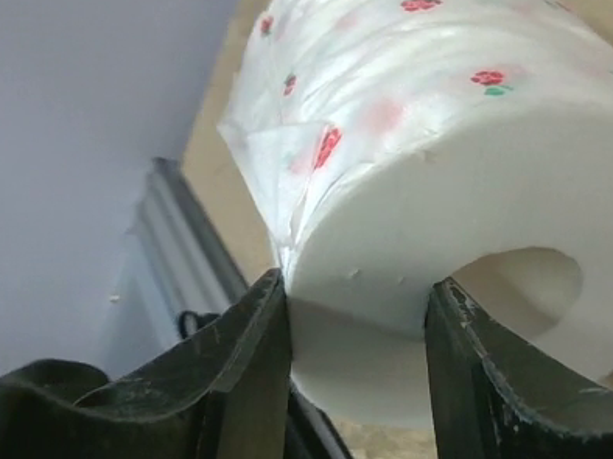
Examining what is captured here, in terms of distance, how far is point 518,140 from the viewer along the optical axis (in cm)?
10.8

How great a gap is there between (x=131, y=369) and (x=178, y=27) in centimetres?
29.8

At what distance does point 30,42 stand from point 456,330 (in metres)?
0.460

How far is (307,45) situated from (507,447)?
12.1 cm

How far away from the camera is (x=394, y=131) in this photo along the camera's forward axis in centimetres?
11.1

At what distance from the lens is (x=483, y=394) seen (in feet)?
0.255

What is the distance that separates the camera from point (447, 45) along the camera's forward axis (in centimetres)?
12.4

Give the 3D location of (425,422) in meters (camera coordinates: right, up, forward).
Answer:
(0.032, -0.052, 0.163)

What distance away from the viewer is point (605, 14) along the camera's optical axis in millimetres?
203

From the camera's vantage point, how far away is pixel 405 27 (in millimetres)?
135

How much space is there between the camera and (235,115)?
0.612 ft

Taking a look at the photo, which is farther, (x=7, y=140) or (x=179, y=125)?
(x=179, y=125)

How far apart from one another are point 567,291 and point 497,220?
3.6 cm

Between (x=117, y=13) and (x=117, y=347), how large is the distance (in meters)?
0.305

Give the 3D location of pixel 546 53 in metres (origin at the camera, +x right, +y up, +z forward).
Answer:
(0.049, 0.036, 0.119)

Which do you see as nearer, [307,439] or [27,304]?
[307,439]

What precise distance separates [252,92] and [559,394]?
0.434 ft

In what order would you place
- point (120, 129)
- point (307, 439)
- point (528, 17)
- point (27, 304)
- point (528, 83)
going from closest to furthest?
point (528, 83) < point (528, 17) < point (307, 439) < point (120, 129) < point (27, 304)

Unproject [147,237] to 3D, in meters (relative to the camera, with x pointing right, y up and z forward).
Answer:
(-0.140, -0.007, 0.560)

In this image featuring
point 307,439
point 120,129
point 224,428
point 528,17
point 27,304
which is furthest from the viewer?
point 27,304

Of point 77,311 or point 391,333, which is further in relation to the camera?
point 77,311

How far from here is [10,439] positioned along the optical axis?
38mm

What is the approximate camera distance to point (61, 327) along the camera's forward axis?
61.8cm
